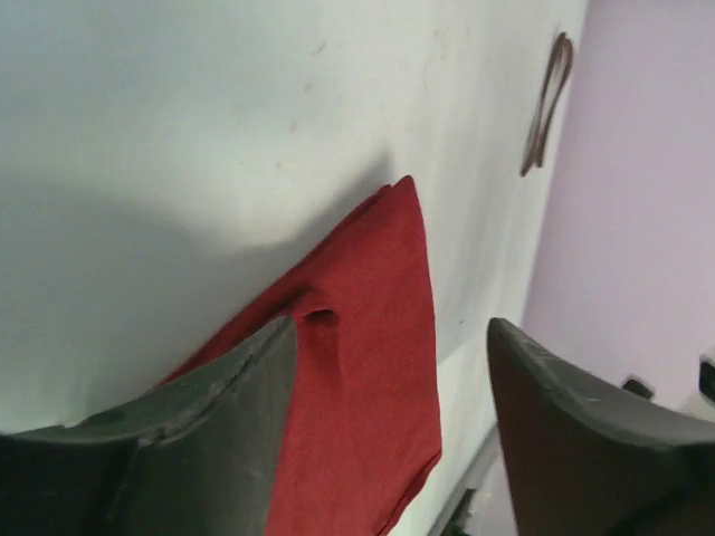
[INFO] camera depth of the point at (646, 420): 6.7 cm
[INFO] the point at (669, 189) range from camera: 66.2 cm
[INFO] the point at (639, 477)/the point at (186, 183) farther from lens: The point at (186, 183)
